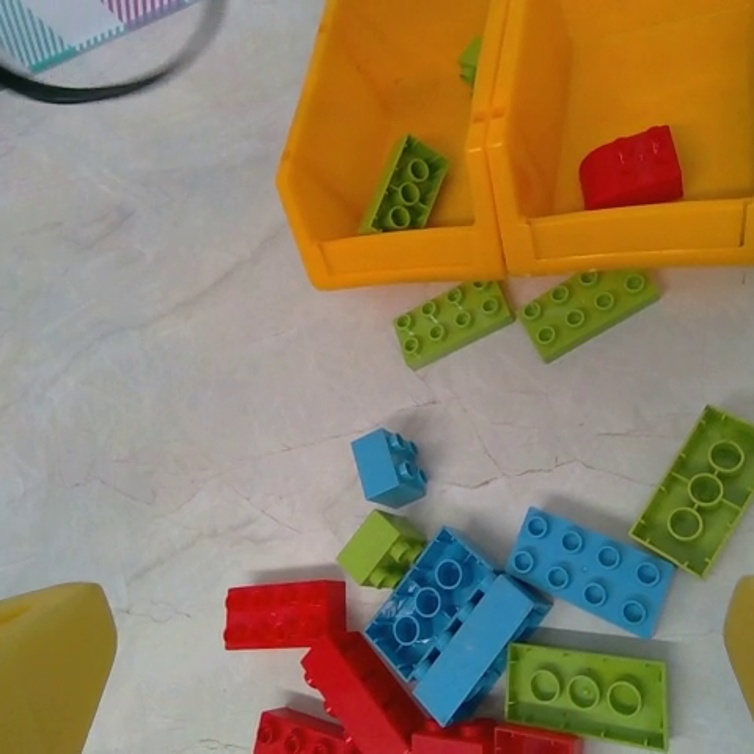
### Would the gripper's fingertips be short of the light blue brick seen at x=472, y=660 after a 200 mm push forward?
no

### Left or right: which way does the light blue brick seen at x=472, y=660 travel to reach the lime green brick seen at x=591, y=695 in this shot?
right

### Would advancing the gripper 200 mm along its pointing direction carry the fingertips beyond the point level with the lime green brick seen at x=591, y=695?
yes

